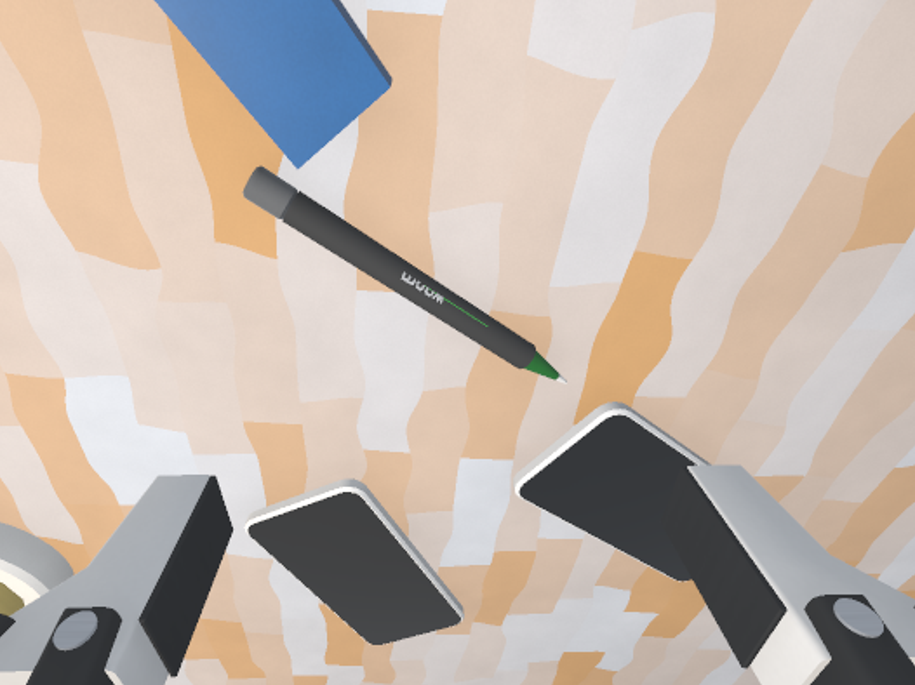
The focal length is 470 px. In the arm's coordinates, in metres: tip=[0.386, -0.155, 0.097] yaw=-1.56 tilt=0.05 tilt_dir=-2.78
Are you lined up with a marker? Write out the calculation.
Marker: at (392, 270)
Where the gripper would land: (424, 283)
Error right in the image ≈ -0.011 m
Error up in the image ≈ 0.006 m
Image right, in the arm's axes = (cos(yaw), sin(yaw)) = (cos(-1.56), sin(-1.56)) = (0.011, -1.000)
Image up, in the arm's axes = (-sin(yaw), cos(yaw)) = (1.000, 0.011)
Move = error right × image right + error up × image up = -0.011 × (0.011, -1.000) + 0.006 × (1.000, 0.011) = (0.006, 0.011) m
New position = tip + move = (0.386, -0.155) + (0.006, 0.011) = (0.392, -0.144) m
Distance to move = √(0.006² + 0.011²) = 0.013 m
Lined up (within 0.02 m)? 0.013 < 0.02, so yes
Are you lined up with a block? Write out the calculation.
Block: at (265, 32)
Where the gripper would land: (424, 283)
Error right in the image ≈ -0.035 m
Error up in the image ≈ 0.073 m
Image right, in the arm's axes = (cos(yaw), sin(yaw)) = (cos(-1.56), sin(-1.56)) = (0.011, -1.000)
Image up, in the arm's axes = (-sin(yaw), cos(yaw)) = (1.000, 0.011)
Move = error right × image right + error up × image up = -0.035 × (0.011, -1.000) + 0.073 × (1.000, 0.011) = (0.073, 0.036) m
New position = tip + move = (0.386, -0.155) + (0.073, 0.036) = (0.459, -0.119) m
Distance to move = √(0.073² + 0.036²) = 0.081 m
Lined up (within 0.02 m)? 0.081 ≥ 0.02, so no
